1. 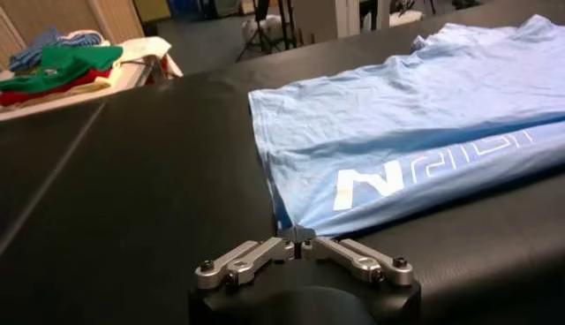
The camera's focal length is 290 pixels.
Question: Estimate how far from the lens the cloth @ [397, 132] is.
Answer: About 30.6 cm.

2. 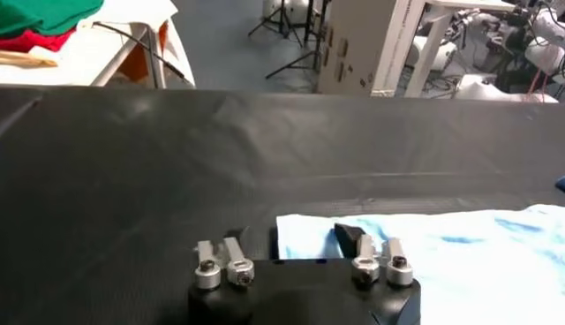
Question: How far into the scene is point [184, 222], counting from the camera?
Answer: About 23.2 cm.

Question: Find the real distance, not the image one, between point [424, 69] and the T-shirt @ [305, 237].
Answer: About 139.4 cm.

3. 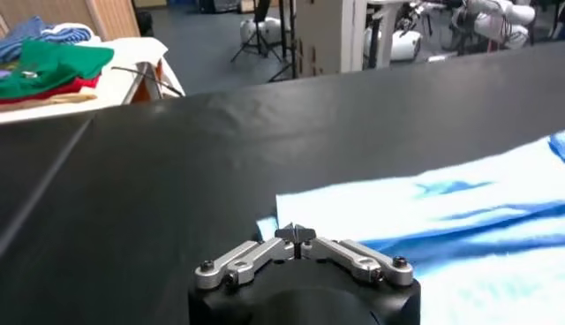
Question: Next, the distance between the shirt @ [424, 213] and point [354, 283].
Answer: About 15.8 cm.

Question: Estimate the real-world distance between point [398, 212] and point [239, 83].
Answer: About 259.4 cm.

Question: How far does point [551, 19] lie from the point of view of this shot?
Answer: About 320.0 cm.

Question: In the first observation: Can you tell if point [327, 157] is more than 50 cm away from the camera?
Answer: No.

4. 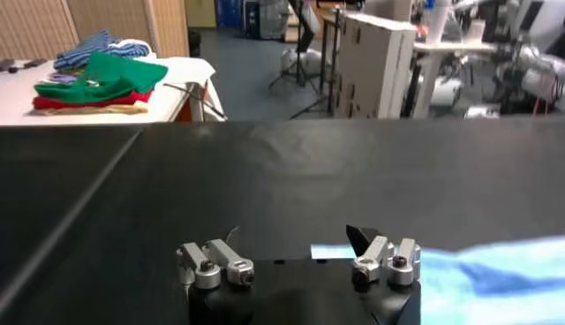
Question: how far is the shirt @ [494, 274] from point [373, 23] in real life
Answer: About 130.5 cm.

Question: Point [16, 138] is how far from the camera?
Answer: About 52.4 cm.

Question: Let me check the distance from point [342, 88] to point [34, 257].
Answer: About 173.5 cm.

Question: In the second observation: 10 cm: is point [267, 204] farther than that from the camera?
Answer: Yes.

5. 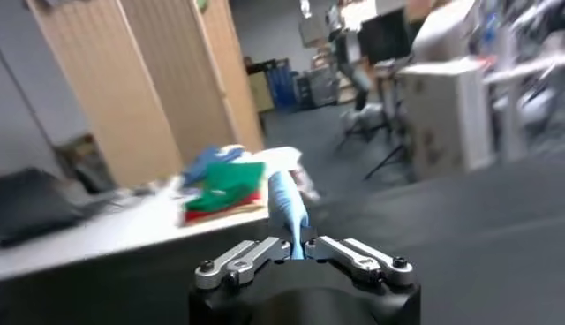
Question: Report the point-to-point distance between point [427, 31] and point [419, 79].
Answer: About 137.0 cm.

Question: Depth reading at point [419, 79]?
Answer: About 152.8 cm.

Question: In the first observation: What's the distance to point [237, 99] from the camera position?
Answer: About 48.8 cm.

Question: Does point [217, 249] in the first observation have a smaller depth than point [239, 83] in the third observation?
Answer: Yes.

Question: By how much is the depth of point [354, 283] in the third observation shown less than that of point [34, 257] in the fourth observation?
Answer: 15.0 cm.

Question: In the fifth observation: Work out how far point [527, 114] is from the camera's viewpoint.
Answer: About 246.3 cm.

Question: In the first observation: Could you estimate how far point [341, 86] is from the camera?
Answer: About 43.2 cm.

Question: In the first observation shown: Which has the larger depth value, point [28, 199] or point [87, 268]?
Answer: Point [28, 199].

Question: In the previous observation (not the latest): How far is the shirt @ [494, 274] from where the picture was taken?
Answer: About 26.3 cm.

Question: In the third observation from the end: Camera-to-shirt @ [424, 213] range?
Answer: About 27.8 cm.

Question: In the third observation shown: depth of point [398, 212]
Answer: About 28.4 cm.

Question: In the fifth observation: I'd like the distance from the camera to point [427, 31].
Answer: About 254.7 cm.

